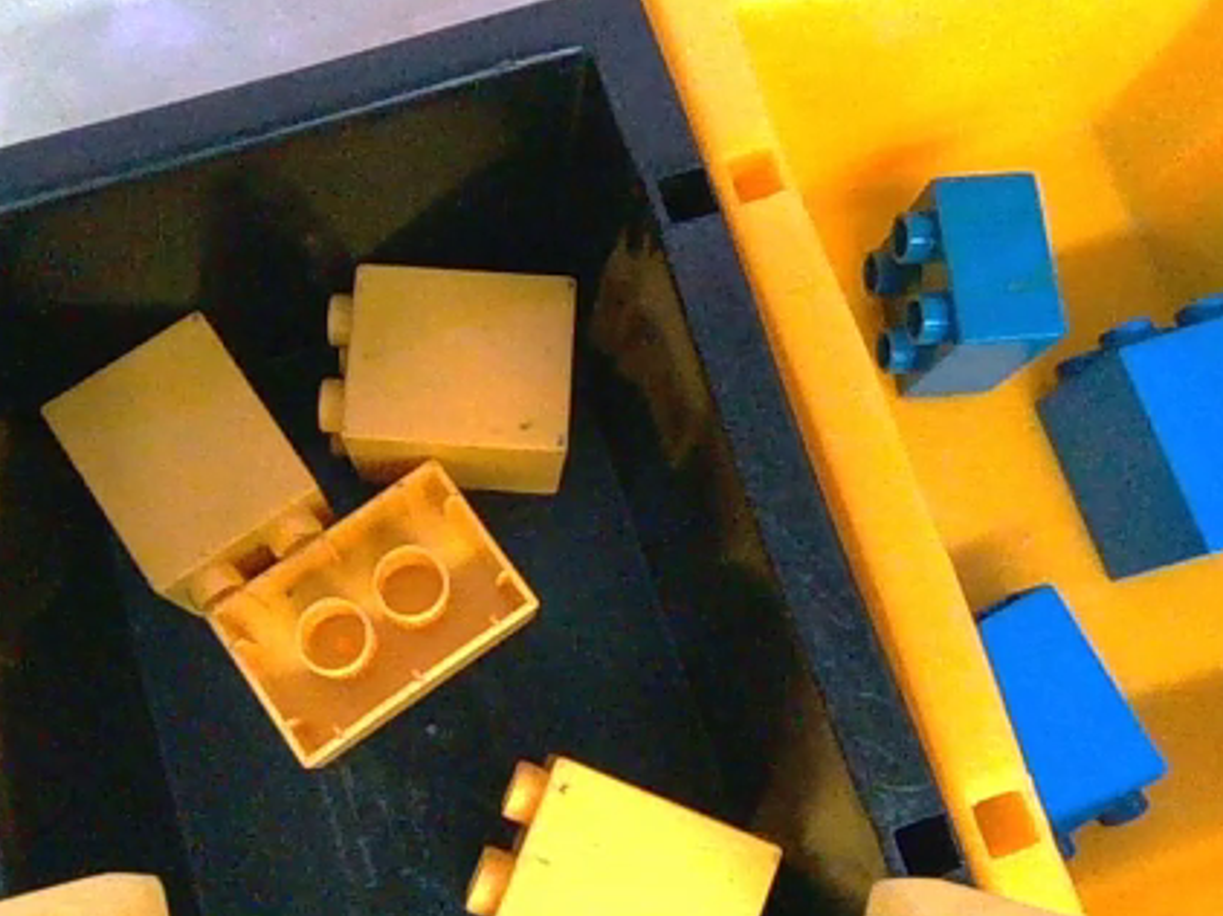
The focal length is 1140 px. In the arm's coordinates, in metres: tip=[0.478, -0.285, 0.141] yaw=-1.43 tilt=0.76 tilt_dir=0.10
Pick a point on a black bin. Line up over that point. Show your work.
Black bin: at (227, 120)
Where the gripper would land: (494, 829)
Error right in the image ≈ -0.039 m
Error up in the image ≈ 0.093 m
Image right, in the arm's axes = (cos(yaw), sin(yaw)) = (cos(-1.43), sin(-1.43)) = (0.140, -0.990)
Image up, in the arm's axes = (-sin(yaw), cos(yaw)) = (0.990, 0.140)
Move = error right * image right + error up * image up = -0.039 * (0.140, -0.990) + 0.093 * (0.990, 0.140) = (0.087, 0.052) m
Goal = tip + move = (0.478, -0.285) + (0.087, 0.052) = (0.565, -0.233) m
Length of the move = sqrt(0.087^2 + 0.052^2) = 0.101 m
Lined up to begin with (within 0.02 m)? 0.101 >= 0.02, so no
